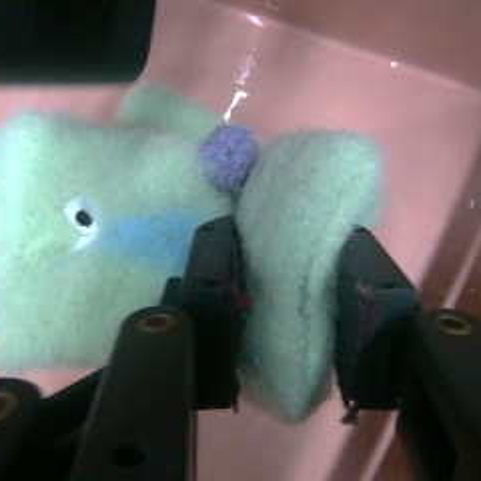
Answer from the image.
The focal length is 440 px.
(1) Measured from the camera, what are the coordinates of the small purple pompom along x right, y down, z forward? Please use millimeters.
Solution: -2, -17, 91
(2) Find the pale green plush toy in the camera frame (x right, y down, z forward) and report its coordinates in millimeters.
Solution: -36, 5, 96
